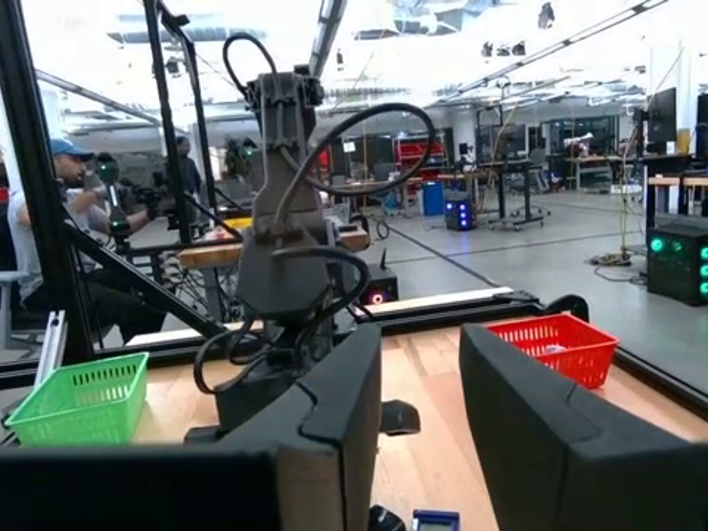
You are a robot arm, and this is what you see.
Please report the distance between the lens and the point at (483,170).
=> About 549.0 centimeters from the camera.
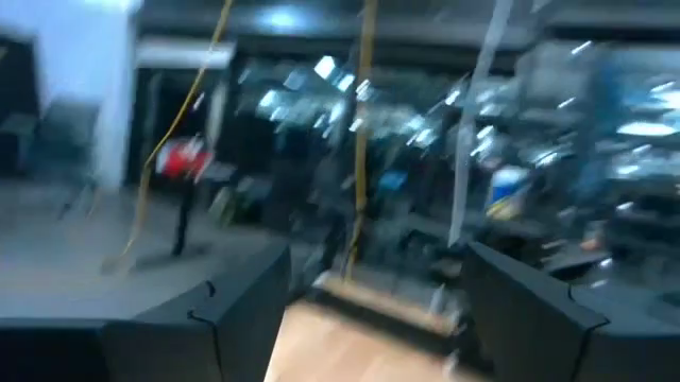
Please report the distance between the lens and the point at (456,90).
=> About 324.1 centimeters from the camera.
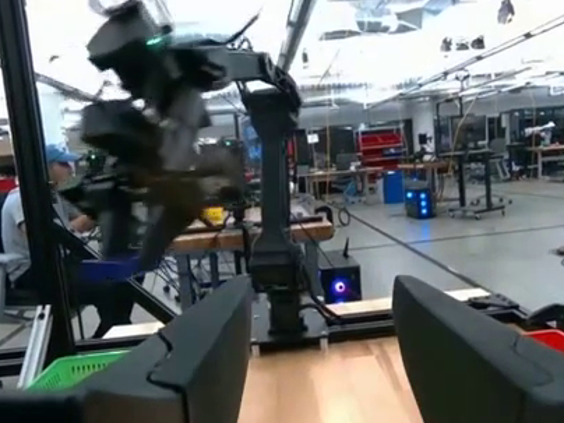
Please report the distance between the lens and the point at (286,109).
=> About 71.4 centimeters from the camera.
